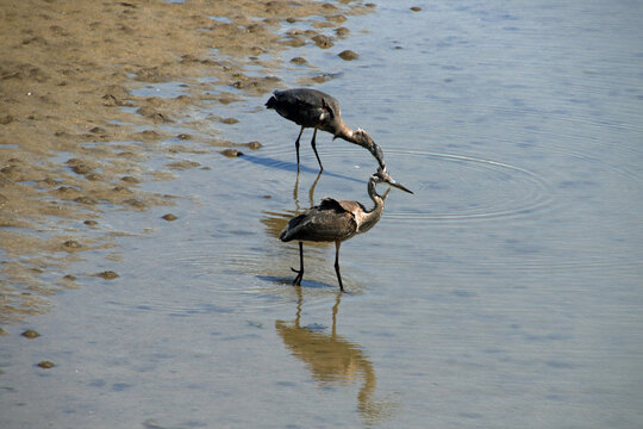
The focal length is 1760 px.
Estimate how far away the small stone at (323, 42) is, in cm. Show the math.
Edges: (312, 36), (332, 46)
Actual span ≈ 37.2 cm
Span in pixels = √((332 − 312)² + (46 − 36)²) = 22 px
Depth = focal length × actual span ÷ span in pixels = 1760 × 37.2 ÷ 22 = 2976.0 cm
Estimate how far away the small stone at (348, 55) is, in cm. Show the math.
Edges: (337, 55), (359, 55)
Actual span ≈ 35.2 cm
Span in pixels = 359 − 337 = 22 px
Depth = focal length × actual span ÷ span in pixels = 1760 × 35.2 ÷ 22 = 2816.0 cm
